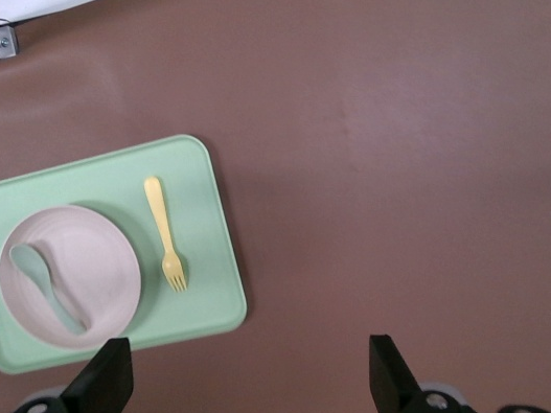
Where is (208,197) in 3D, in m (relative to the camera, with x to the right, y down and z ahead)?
(-0.088, -0.013, 0.532)

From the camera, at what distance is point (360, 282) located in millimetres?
535

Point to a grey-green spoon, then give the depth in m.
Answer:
(45, 281), 0.557 m

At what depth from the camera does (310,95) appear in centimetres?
50.7

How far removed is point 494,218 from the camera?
1.673 feet

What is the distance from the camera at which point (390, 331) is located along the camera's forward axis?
54.1 centimetres

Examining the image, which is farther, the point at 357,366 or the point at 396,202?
the point at 357,366

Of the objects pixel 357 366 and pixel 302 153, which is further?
pixel 357 366

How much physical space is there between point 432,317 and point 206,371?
316mm

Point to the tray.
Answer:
(212, 255)

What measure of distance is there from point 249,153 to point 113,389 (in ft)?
1.347

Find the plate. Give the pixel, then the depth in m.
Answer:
(97,255), 0.552 m

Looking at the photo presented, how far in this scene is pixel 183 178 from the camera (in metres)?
0.531

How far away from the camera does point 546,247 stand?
0.510 meters

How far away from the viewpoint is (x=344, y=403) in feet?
1.836

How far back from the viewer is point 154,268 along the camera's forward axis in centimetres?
55.1

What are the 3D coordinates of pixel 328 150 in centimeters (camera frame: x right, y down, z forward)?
(6.8, -7.2, 51.5)

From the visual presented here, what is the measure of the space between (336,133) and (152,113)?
0.789 feet

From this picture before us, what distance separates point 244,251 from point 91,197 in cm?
21.9

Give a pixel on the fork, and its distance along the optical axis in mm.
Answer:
(164, 234), 541 mm
